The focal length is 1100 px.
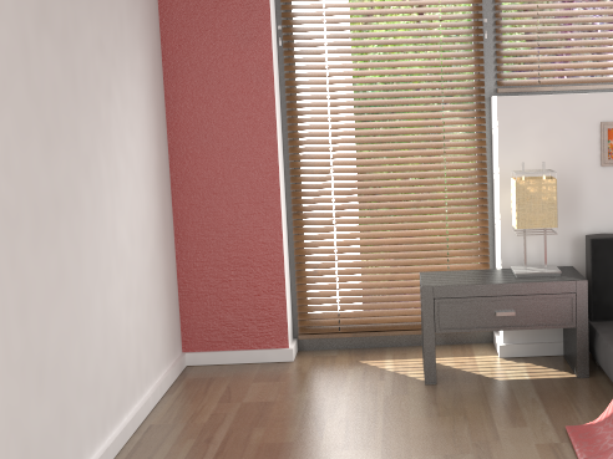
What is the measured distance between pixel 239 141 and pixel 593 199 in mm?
1638

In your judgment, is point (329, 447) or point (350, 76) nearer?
point (329, 447)

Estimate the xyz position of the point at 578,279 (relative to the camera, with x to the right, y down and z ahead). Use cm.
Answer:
(115, 21, 457)

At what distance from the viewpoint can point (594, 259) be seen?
478cm

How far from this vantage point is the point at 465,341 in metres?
5.37

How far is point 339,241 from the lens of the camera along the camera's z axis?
5337 mm

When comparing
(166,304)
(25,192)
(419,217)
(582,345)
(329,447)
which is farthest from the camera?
(419,217)

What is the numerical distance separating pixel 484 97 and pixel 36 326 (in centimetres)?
268

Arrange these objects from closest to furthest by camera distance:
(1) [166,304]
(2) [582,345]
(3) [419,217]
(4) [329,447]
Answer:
(4) [329,447] → (2) [582,345] → (1) [166,304] → (3) [419,217]

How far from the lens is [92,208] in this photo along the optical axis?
12.7ft

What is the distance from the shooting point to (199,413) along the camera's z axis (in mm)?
4429

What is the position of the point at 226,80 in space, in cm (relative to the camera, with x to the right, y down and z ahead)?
(-36, -68, 510)

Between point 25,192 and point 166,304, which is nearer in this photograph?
point 25,192

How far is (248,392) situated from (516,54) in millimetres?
2001

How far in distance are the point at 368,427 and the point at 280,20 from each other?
210 centimetres

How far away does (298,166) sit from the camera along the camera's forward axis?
5296mm

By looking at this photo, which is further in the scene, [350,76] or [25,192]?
[350,76]

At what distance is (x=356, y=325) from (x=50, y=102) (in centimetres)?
232

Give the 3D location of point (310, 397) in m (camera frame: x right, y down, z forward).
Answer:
(0.02, 0.69, 4.56)

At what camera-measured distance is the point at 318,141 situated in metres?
5.28

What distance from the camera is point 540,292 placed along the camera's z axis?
4.56 meters

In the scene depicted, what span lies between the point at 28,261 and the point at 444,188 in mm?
2519

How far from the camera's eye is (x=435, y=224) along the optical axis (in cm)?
528
